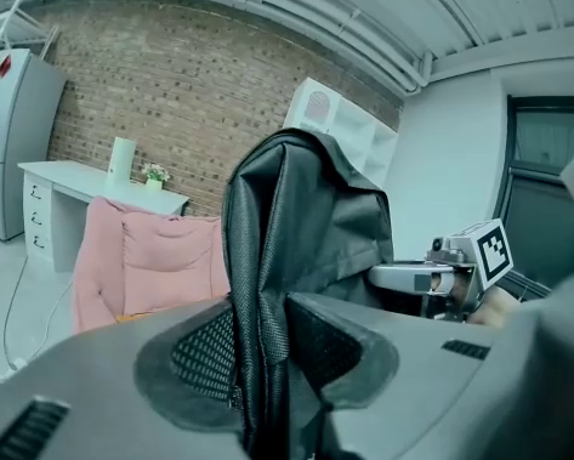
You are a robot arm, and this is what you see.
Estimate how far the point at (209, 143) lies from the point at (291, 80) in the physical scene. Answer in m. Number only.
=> 0.9
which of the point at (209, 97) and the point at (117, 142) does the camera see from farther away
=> point at (209, 97)
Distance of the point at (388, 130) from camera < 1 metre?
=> no
